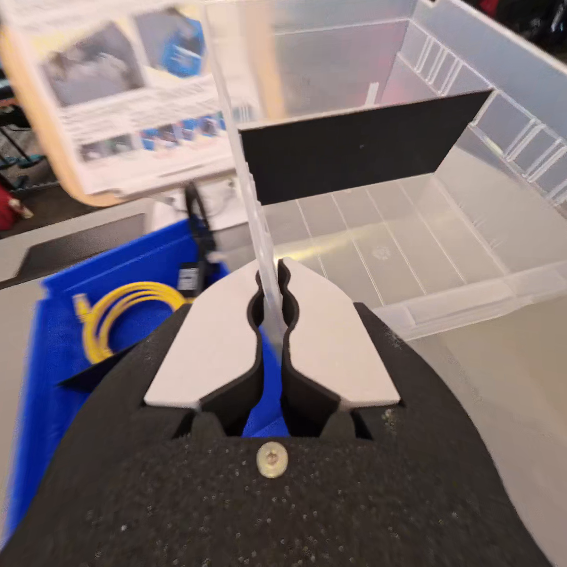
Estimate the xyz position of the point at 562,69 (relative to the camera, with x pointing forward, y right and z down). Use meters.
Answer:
(0.161, 0.170, -0.130)

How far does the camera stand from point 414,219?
23.7 cm

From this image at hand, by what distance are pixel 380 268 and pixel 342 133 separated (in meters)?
0.11

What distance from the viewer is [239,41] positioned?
23.2 cm

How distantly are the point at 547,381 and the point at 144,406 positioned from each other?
382 millimetres

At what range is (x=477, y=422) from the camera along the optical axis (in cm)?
26.4

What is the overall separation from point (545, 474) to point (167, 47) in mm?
624

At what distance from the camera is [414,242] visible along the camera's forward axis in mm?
227

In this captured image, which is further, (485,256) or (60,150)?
(60,150)

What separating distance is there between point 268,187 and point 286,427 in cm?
22.2

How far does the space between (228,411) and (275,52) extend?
0.31 m

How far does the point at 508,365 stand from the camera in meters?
0.29

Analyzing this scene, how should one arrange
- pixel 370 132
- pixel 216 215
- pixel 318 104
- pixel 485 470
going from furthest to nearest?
pixel 216 215 → pixel 318 104 → pixel 370 132 → pixel 485 470

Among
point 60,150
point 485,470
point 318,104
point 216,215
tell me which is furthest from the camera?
point 216,215

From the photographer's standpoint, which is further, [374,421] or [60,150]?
[60,150]

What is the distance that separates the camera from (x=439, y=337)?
31.9 cm

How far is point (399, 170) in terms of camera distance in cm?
24.2

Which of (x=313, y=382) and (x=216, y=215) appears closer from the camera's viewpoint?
(x=313, y=382)

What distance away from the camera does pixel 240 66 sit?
24.6cm

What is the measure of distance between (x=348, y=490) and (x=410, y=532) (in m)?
0.01

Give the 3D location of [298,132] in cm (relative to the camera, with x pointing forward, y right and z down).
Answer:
(18.1, 1.1, -10.7)

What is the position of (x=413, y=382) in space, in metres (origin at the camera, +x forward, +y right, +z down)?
(0.069, 0.034, 0.026)

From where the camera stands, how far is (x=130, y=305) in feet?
1.29
